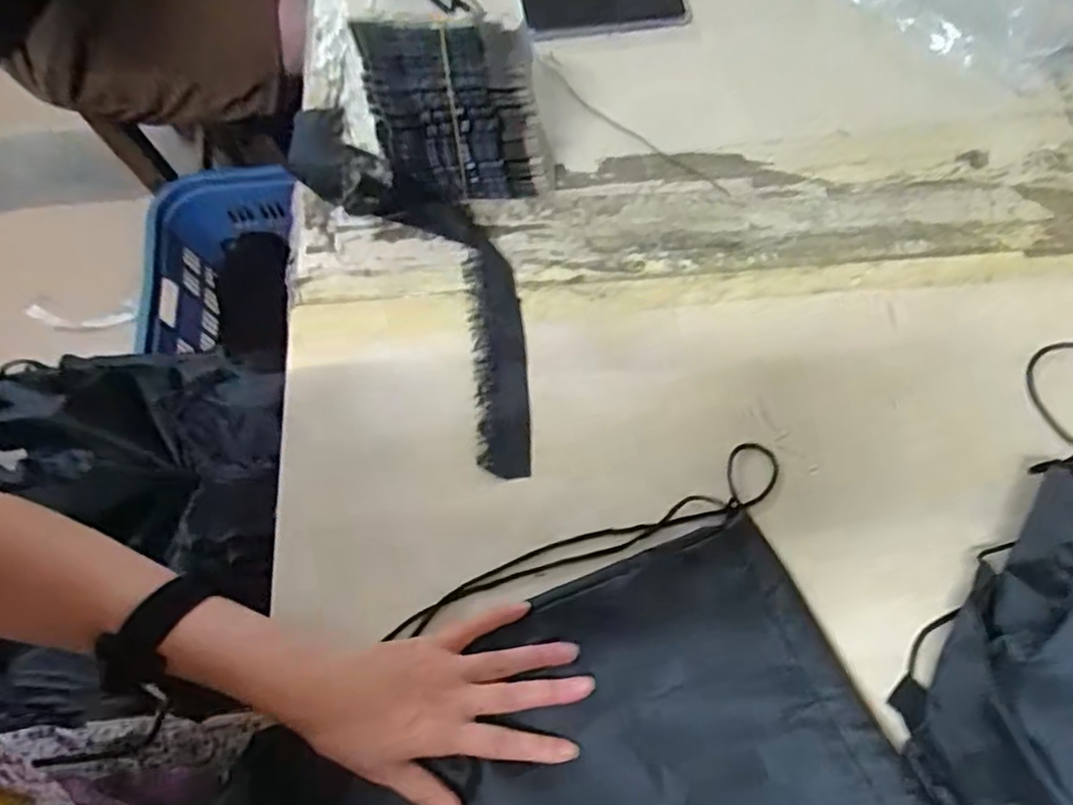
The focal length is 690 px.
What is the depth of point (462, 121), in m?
0.491
